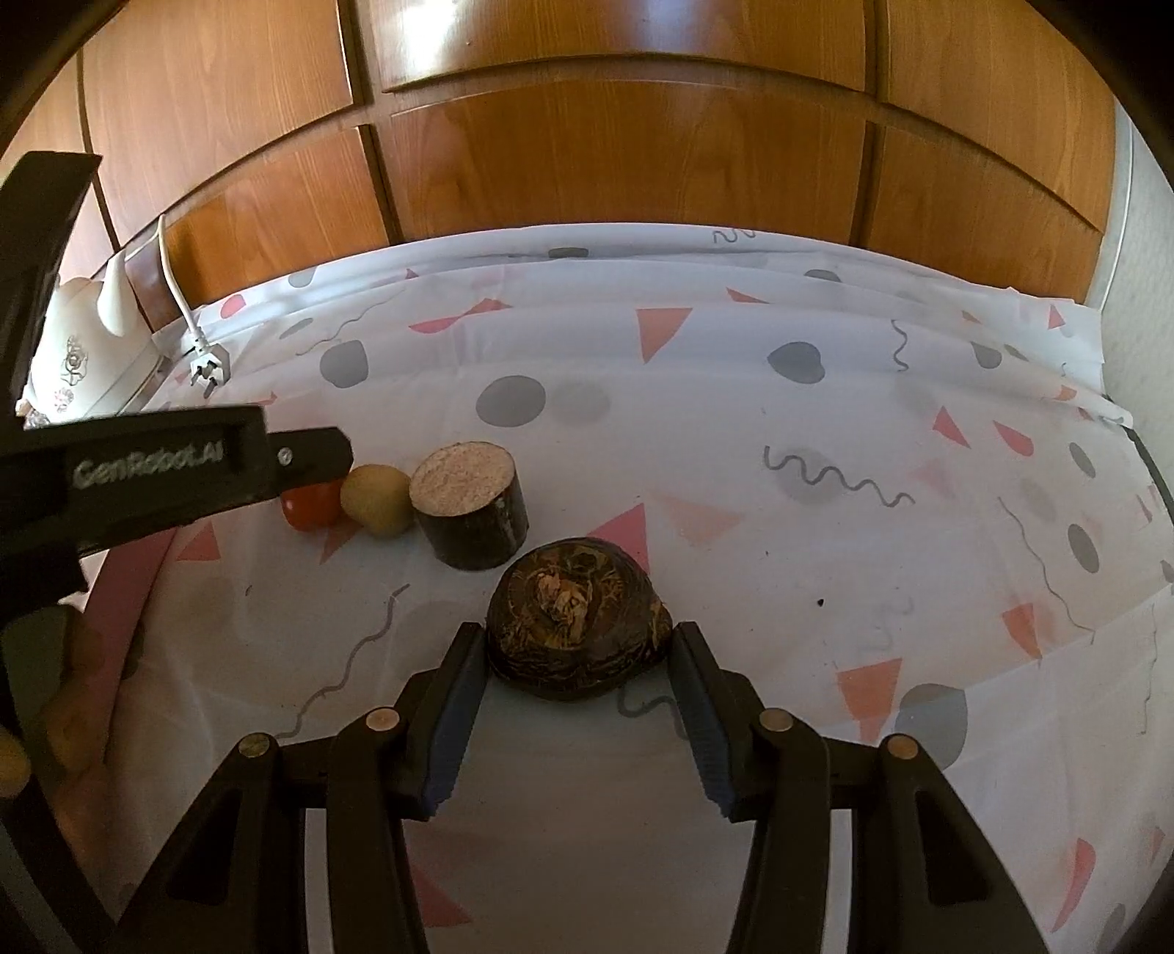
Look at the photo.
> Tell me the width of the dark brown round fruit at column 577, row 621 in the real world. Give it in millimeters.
Approximately 46 mm
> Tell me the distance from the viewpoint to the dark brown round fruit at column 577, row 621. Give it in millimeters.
Approximately 102 mm
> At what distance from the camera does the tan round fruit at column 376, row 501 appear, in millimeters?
Approximately 140 mm
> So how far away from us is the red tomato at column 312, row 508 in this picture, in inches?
Approximately 5.6 in
